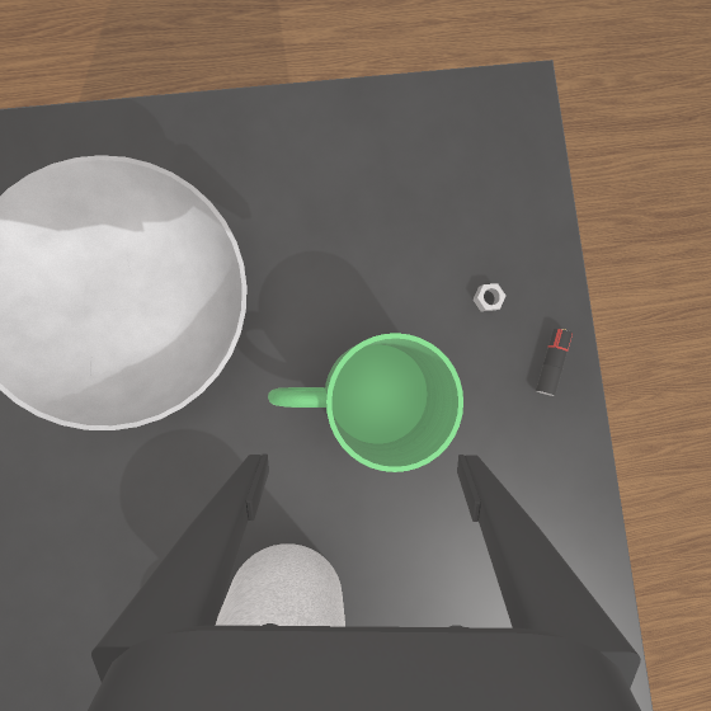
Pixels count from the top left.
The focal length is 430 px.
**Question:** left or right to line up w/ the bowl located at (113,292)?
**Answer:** left

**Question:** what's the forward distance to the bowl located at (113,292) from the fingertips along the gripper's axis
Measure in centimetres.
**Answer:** 16.7

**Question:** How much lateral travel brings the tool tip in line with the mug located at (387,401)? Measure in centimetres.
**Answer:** 1.9 to the right

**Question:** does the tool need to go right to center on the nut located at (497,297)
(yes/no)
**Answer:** yes

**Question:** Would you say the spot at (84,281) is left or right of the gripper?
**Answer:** left

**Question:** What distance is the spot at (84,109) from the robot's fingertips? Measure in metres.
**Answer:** 0.333

